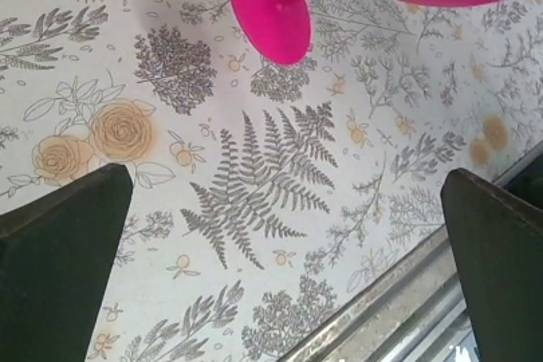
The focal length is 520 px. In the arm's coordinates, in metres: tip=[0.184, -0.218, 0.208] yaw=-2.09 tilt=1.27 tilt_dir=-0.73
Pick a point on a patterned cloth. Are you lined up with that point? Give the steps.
Patterned cloth: at (55, 39)
Spot straight below the gripper: (93, 236)
Gap right in the image ≈ -0.037 m
Gap up in the image ≈ 0.116 m
Image right, in the arm's axes = (cos(yaw), sin(yaw)) = (cos(-2.09), sin(-2.09)) = (-0.496, -0.868)
Image up, in the arm's axes = (-sin(yaw), cos(yaw)) = (0.868, -0.496)
Move = gap right × image right + gap up × image up = -0.037 × (-0.496, -0.868) + 0.116 × (0.868, -0.496) = (0.119, -0.025) m
New position = tip + move = (0.184, -0.218) + (0.119, -0.025) = (0.303, -0.243) m
Length of the move = √(0.119² + (-0.025)²) = 0.122 m
Lined up (within 0.02 m)? 0.122 ≥ 0.02, so no
